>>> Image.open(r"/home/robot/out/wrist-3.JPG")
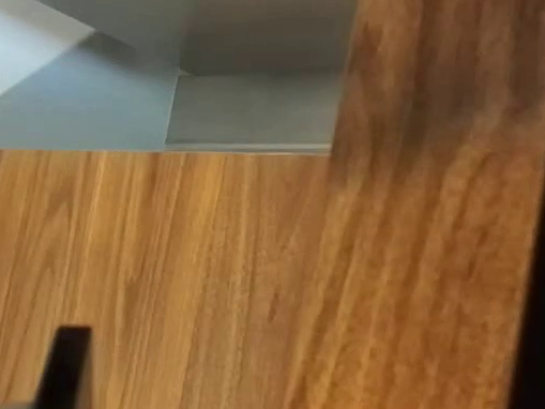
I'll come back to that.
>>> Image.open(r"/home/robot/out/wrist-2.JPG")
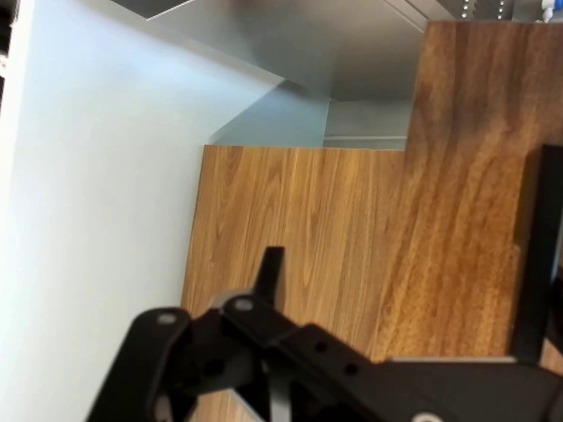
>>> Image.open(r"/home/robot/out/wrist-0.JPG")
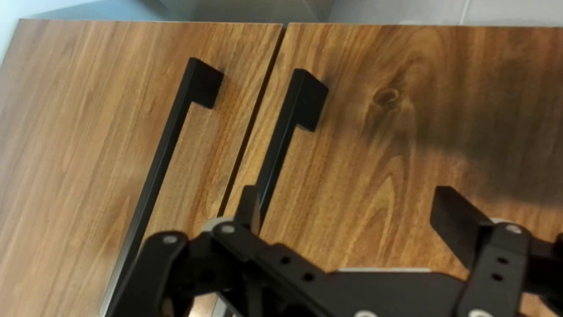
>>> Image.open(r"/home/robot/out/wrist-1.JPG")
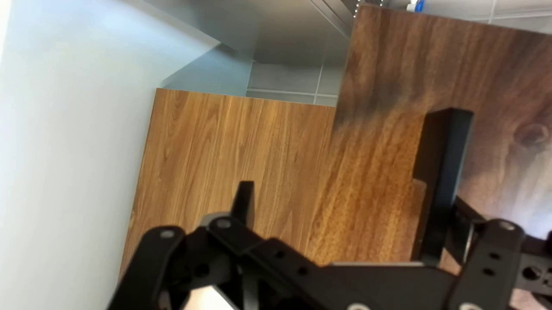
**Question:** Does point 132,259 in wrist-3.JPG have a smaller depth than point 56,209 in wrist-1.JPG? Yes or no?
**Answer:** yes

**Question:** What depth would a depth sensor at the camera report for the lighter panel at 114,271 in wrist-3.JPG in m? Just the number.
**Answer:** 0.570

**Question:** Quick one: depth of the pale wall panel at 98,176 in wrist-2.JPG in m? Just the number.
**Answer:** 0.762

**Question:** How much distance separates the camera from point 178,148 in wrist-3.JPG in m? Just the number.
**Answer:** 1.049

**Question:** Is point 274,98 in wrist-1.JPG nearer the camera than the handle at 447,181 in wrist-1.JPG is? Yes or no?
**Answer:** no

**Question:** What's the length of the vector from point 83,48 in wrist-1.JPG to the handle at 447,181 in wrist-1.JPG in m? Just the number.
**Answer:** 0.772

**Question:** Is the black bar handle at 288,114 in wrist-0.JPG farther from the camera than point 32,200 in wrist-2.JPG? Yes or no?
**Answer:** no

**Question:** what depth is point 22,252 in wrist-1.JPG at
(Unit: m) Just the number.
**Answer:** 0.660

